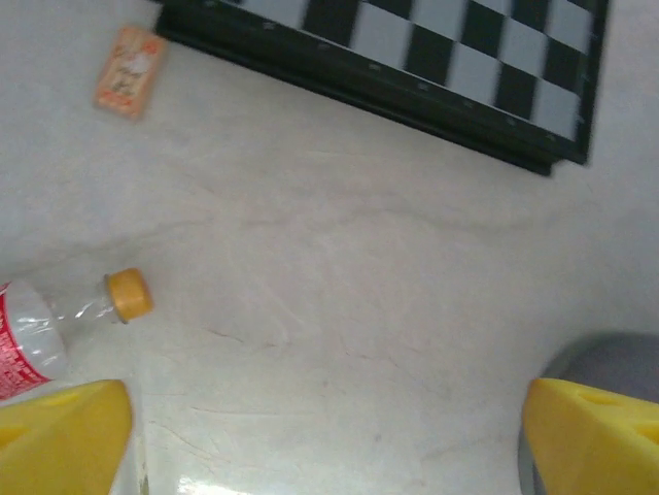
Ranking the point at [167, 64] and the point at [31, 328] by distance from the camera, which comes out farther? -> The point at [167, 64]
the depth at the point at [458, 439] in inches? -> About 12.9 in
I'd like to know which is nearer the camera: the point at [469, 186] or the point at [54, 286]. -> The point at [54, 286]
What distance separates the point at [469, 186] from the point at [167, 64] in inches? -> About 10.2 in
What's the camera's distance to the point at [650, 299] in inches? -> About 15.5 in
